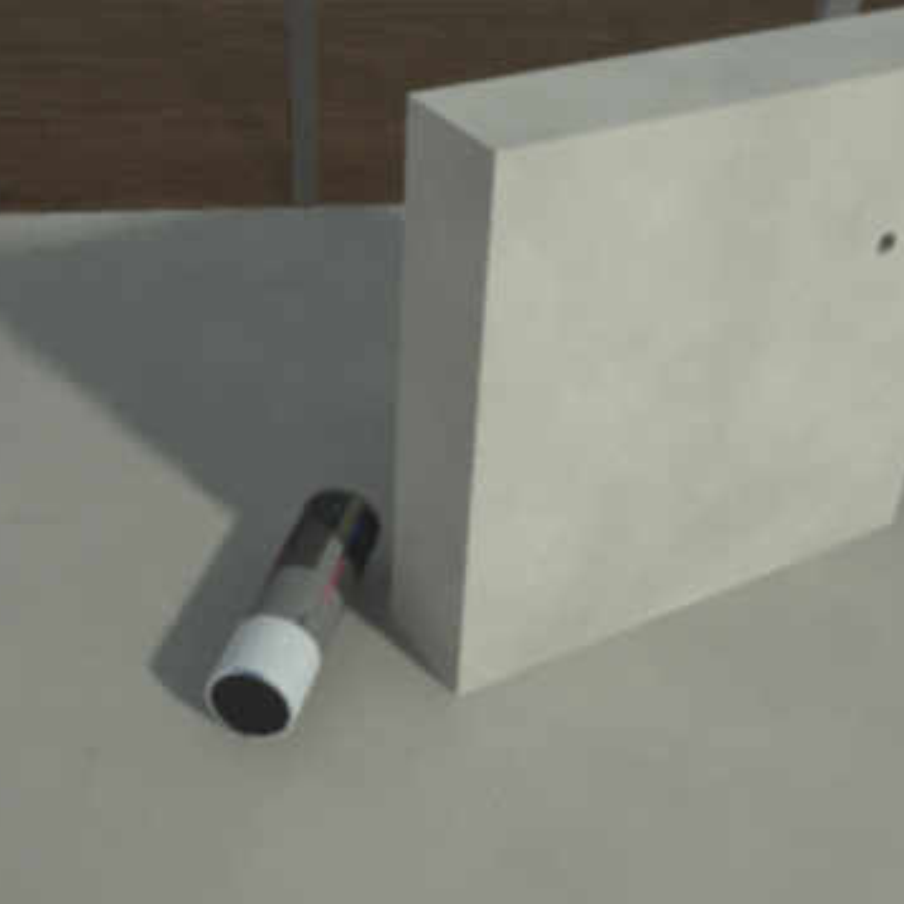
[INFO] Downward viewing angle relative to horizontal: 35°
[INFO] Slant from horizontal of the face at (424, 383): 90°
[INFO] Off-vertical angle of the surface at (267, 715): 0°
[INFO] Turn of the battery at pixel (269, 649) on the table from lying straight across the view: 77°
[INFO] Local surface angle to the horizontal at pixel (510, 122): 0°
